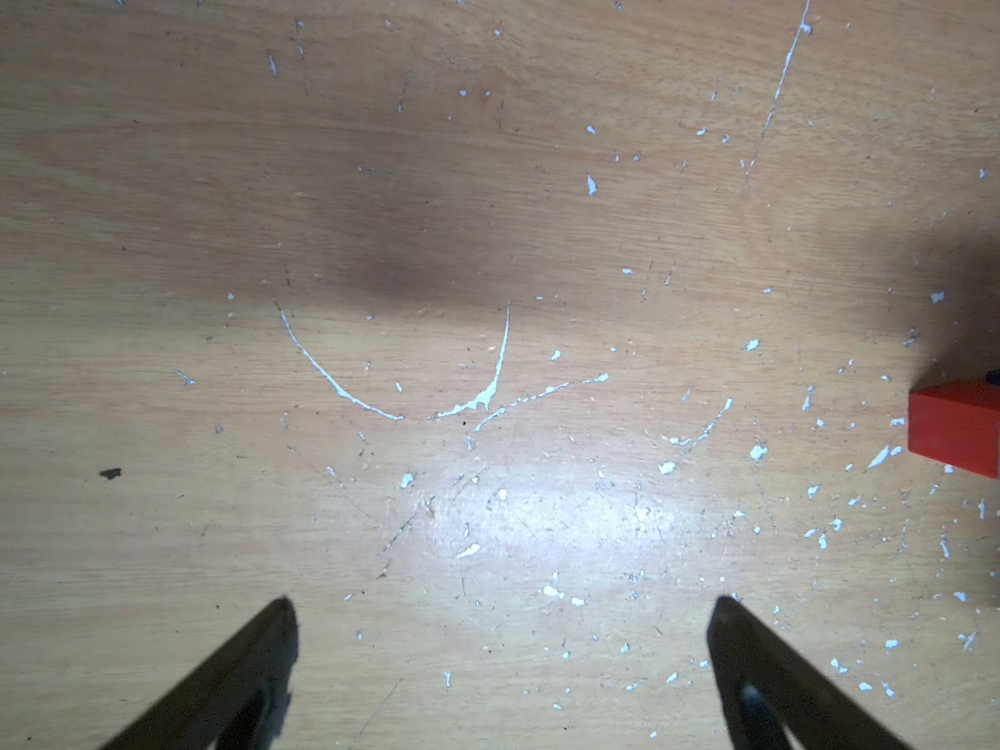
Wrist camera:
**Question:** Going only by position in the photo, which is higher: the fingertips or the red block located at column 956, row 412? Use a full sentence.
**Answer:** The red block located at column 956, row 412 is higher in the photo.

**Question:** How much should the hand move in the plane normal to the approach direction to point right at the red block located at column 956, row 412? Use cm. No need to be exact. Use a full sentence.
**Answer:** To center the red block located at column 956, row 412 on the tool axis, the gripper moves 24 centimeters to the right and 2 centimeters down.

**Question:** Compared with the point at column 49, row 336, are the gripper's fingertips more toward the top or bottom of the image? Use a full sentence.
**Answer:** The gripper's fingertips are closer to the bottom edge than the point at column 49, row 336.

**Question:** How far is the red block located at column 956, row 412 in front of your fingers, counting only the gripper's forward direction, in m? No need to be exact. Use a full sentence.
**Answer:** The gripper's remaining advance to be level with the red block located at column 956, row 412 is 0.12 meters.

